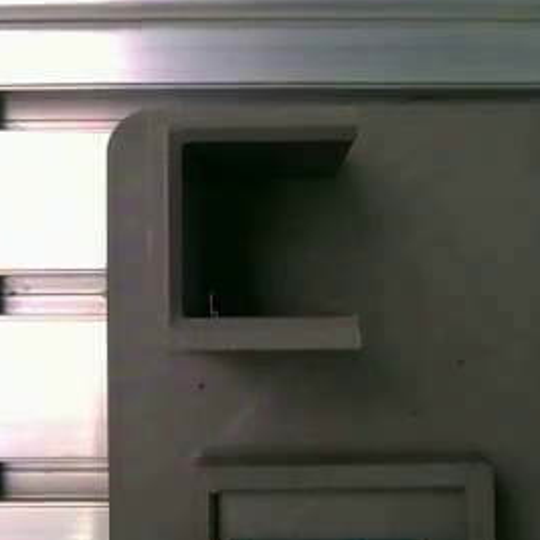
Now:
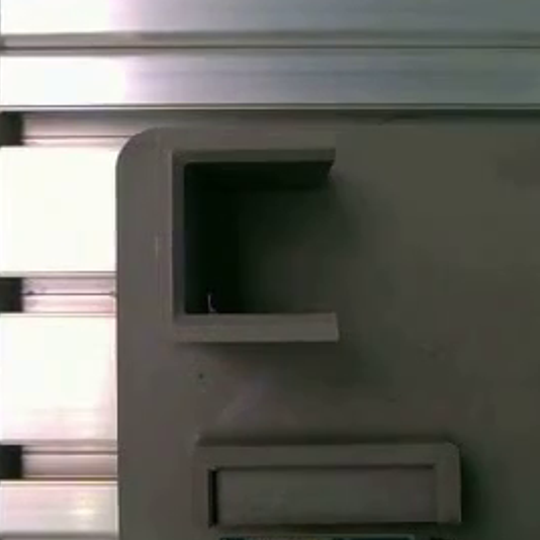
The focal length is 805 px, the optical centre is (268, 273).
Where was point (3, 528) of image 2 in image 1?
out of view
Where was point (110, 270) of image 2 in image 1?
[101, 267]
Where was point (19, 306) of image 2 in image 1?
[0, 307]
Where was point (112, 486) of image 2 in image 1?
[102, 509]
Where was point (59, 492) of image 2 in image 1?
[44, 515]
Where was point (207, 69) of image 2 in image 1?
[208, 44]
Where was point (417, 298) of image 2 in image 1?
[443, 298]
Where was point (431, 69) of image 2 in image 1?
[458, 44]
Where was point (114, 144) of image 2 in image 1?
[106, 127]
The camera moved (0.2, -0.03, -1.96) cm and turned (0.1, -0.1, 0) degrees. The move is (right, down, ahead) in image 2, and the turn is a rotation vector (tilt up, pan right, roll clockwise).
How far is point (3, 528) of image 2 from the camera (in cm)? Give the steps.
In image 1: out of view, so can't triangulate
Estimated depth ≈ 19.2 cm
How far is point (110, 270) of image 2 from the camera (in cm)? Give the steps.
In image 1: (101, 267)
Lens distortion: small
With the camera's turn undone = (101, 267) rotated by (-0.1, 0.1, 0) degrees = (102, 268)
Shift in x = 102 - 110 = -8 px, too small to triangulate
Estimated depth ≈ 19.3 cm
